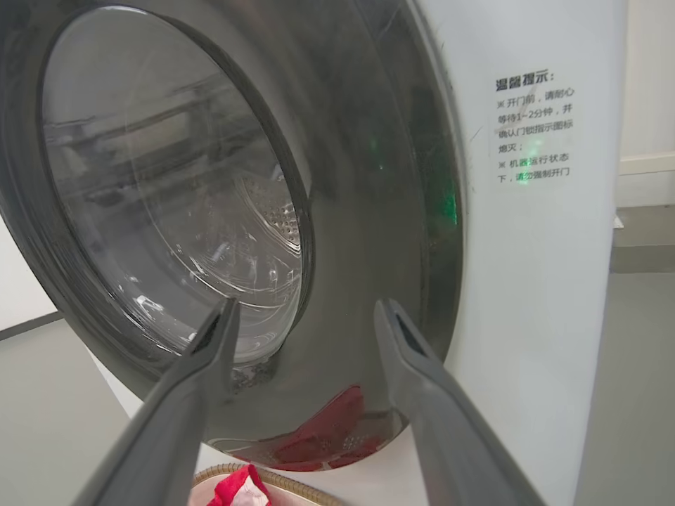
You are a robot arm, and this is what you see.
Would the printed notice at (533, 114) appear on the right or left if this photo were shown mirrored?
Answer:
Left.
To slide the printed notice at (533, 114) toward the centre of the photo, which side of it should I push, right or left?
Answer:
Right.
